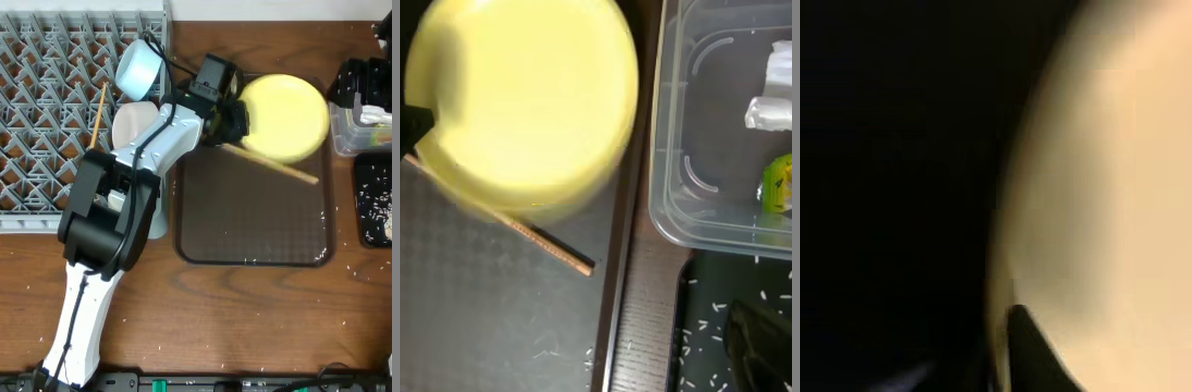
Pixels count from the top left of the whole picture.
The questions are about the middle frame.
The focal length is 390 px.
Operator: From the tub at (711, 117), how far is the spot at pixel (728, 6)? In mm, please. Format: JSON
Robot: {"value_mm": 70}
Operator: Please estimate how far the spot at pixel (626, 101) lies from the spot at pixel (746, 137). In mm, please. Format: JSON
Robot: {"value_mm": 80}
Operator: Quick one: depth of the tub at (711, 117)? In mm, please. Format: JSON
Robot: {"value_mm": 272}
Operator: Say whether the spot at pixel (746, 137) is located less than 180 millimetres from the camera that shot this. Format: JSON
Robot: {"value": false}
Operator: Note to self: check how much farther the spot at pixel (610, 270) is from the camera than the spot at pixel (406, 115). In mm, please. Format: JSON
Robot: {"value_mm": 43}
Operator: Along the viewing direction, how far away is the spot at pixel (600, 168)? In mm, please. Format: JSON
Robot: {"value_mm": 283}
